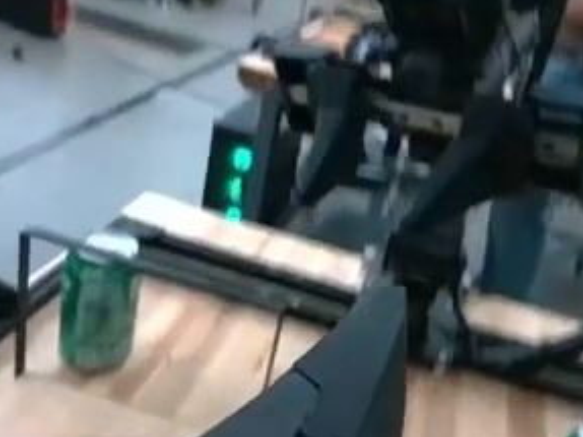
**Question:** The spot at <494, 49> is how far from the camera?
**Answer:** 34.6cm

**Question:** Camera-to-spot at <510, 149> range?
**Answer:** 31.8cm

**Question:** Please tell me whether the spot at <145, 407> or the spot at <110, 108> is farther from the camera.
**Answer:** the spot at <110, 108>

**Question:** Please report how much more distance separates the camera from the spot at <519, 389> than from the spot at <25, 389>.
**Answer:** 11.3cm

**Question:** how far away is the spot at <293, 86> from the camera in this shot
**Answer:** 39.0cm

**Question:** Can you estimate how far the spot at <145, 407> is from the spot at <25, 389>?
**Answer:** 10.0cm

